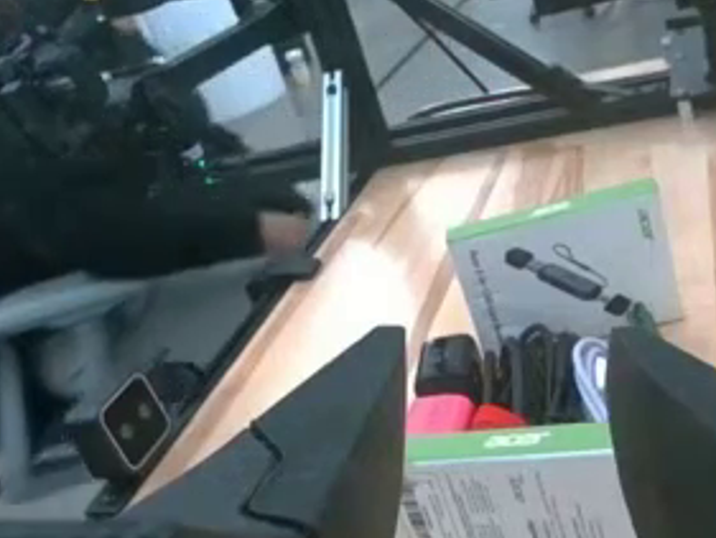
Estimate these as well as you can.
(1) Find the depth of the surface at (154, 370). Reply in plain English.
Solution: Looks like 52.8 centimeters.
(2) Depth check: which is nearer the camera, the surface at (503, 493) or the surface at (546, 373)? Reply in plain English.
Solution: Pretty sure it's the surface at (503, 493).
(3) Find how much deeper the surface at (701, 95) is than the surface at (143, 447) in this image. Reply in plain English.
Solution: Something like 19.6 centimeters.
